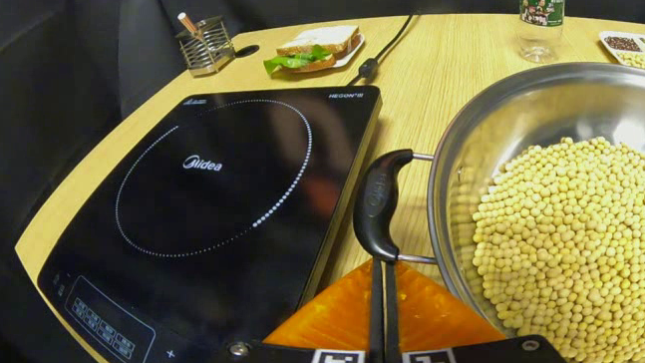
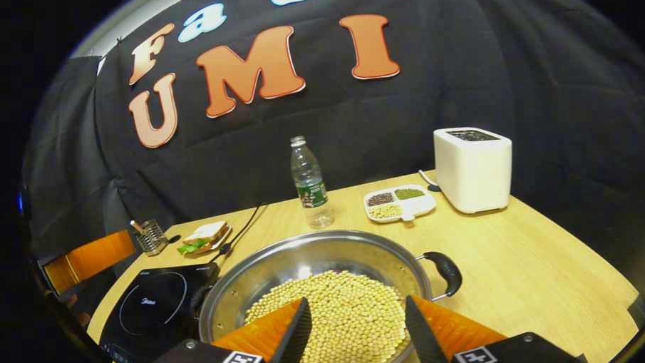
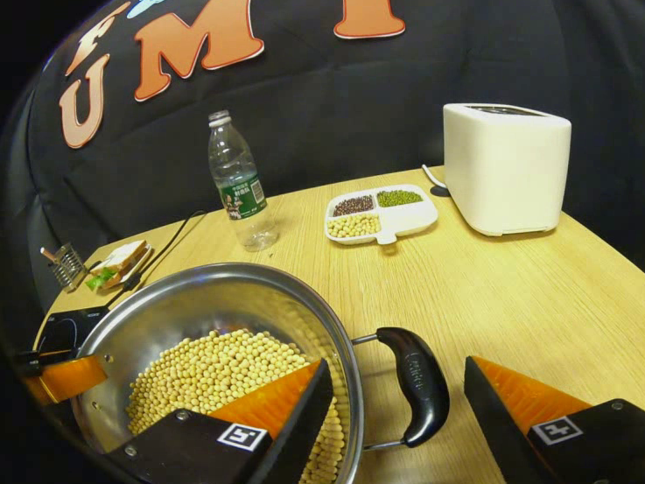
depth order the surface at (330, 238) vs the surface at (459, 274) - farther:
surface at (330, 238)
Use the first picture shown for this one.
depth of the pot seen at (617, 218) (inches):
6
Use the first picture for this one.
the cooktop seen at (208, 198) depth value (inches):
9
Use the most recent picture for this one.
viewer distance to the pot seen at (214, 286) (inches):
9
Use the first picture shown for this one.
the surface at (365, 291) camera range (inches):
5
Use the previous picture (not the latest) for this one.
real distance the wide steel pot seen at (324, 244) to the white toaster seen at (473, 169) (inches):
11
